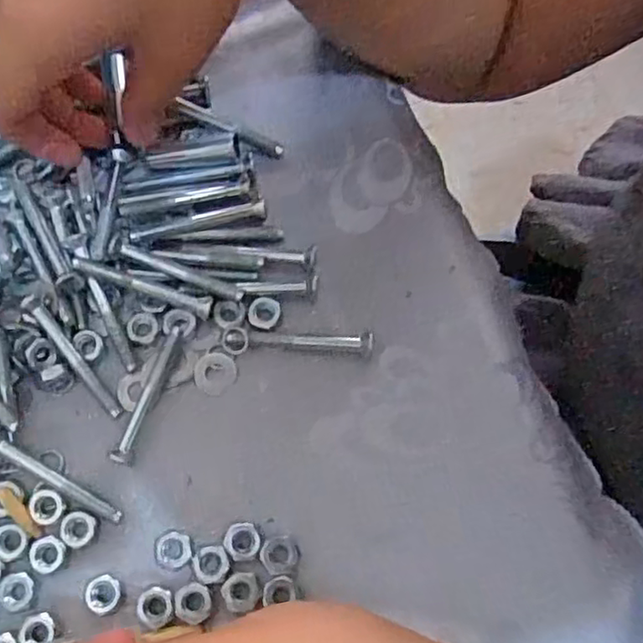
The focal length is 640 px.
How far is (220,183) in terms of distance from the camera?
27.7cm

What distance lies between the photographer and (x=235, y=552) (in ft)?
0.727

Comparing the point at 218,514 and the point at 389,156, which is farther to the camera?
the point at 389,156

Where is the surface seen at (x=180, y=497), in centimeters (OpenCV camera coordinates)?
(-5.2, 6.5, 23.0)

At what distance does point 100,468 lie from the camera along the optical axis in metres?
0.232

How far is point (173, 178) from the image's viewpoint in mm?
274

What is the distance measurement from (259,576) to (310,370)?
8.0 cm

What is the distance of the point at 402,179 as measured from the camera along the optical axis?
0.292 meters

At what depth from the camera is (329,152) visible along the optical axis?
292 millimetres

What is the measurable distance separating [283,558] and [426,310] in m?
0.113

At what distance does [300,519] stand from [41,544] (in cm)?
9.5

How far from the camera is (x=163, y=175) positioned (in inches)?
10.78

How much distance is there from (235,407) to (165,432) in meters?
0.028

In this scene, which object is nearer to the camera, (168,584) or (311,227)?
(168,584)

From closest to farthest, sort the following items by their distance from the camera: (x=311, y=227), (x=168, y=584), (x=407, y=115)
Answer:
(x=168, y=584) → (x=311, y=227) → (x=407, y=115)

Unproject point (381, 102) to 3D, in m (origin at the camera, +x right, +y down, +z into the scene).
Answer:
(0.026, -0.098, 0.306)

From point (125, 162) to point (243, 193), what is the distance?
52 mm

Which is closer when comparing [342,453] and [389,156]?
[342,453]

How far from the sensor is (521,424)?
0.255 metres

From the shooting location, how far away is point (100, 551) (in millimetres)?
220

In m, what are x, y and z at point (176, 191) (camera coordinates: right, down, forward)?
(-0.062, -0.055, 0.273)

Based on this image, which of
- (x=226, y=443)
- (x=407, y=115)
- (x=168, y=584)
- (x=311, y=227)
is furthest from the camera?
(x=407, y=115)

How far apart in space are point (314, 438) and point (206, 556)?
0.060m
